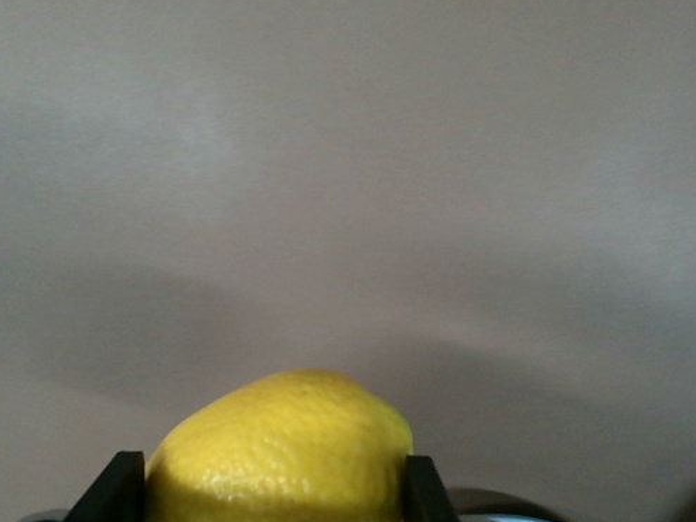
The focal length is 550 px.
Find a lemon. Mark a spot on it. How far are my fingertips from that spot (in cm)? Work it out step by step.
Where the fingertips would meet: pixel (274, 490), depth ≈ 16.4 cm
Lemon: pixel (276, 497), depth ≈ 12.6 cm
Ahead = object depth − fingertip depth = 12.6 − 16.4 = -3.8 cm
Right of the fingertips ≈ 0.3 cm
Down from the fingertips ≈ -1.3 cm
Straight-line distance = √(ahead² + right² + down²) = √((-3.8)² + 0.3² + (-1.3)²) = 4.0 cm
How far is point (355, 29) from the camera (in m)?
0.27
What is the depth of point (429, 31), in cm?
27.1
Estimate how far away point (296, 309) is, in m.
0.30
